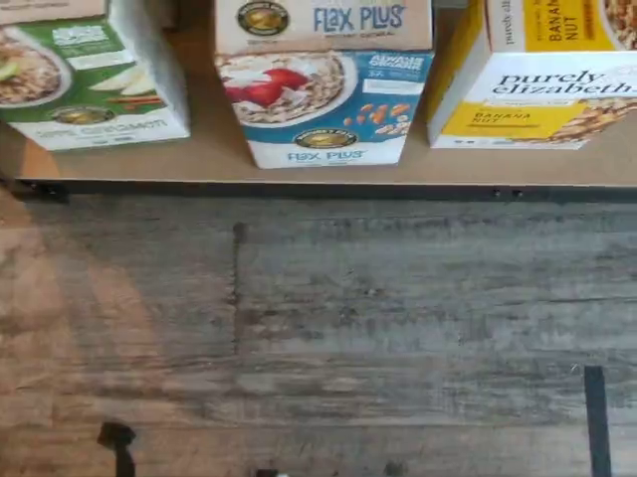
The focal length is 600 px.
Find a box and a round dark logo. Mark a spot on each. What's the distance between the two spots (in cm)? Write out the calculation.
Box: at (531, 74), depth ≈ 36.1 cm
Round dark logo: at (262, 19), depth ≈ 34.2 cm
Difference across the image ≈ 16.1 cm
Depth difference = 36.1 - 34.2 = 1.9 cm
Distance = √(difference across the image² + depth difference²) = √(16.1² + 1.9²) = 16.2 cm
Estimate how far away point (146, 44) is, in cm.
41.0
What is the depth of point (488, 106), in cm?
41.9
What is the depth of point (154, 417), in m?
0.590
